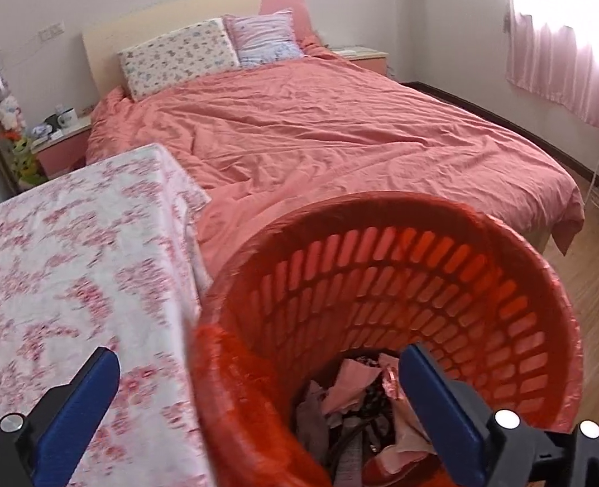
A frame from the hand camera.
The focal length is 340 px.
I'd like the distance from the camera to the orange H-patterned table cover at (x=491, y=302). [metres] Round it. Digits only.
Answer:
Not in the image
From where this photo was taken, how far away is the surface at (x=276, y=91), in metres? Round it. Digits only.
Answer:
1.5
